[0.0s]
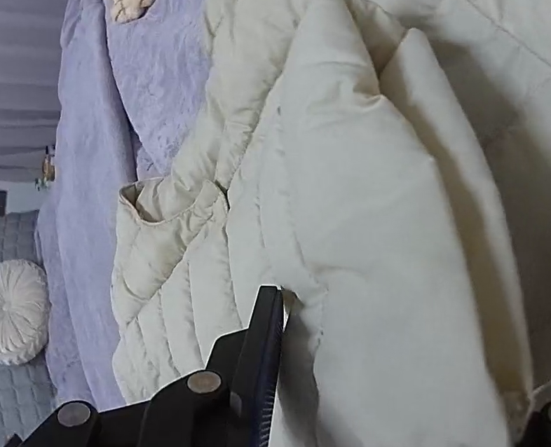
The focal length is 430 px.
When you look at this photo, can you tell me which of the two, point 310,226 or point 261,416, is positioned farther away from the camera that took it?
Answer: point 310,226
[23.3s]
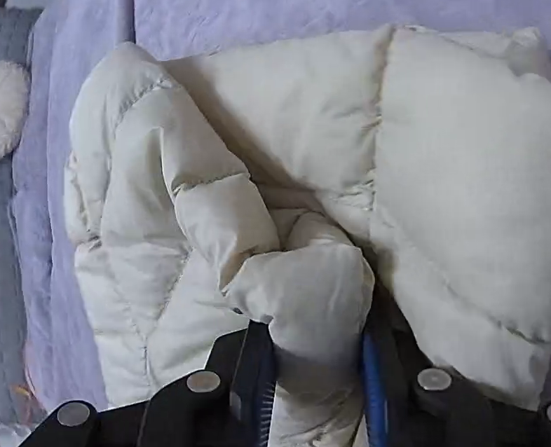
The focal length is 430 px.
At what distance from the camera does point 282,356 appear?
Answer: ~4 in
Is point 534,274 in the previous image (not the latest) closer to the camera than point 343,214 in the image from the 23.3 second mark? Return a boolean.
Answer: true
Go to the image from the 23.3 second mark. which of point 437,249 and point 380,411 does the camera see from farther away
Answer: point 437,249
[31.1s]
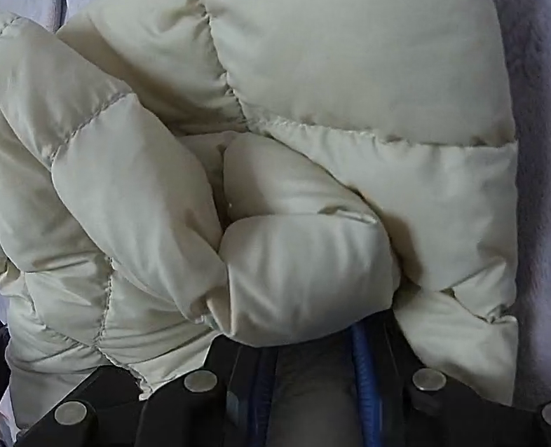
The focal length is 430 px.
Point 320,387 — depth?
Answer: ~4 in
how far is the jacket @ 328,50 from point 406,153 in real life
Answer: ~1 in
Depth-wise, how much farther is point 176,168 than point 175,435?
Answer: ~1 in
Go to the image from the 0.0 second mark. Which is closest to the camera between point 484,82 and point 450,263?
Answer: point 450,263
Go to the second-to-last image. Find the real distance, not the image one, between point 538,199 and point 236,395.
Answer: ~3 in
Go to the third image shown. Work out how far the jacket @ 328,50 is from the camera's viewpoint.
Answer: ~3 in
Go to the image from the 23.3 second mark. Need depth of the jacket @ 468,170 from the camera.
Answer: ~4 in
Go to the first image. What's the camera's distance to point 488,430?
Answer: ~2 in
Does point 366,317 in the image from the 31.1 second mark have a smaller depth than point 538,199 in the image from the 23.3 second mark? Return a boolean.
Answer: false
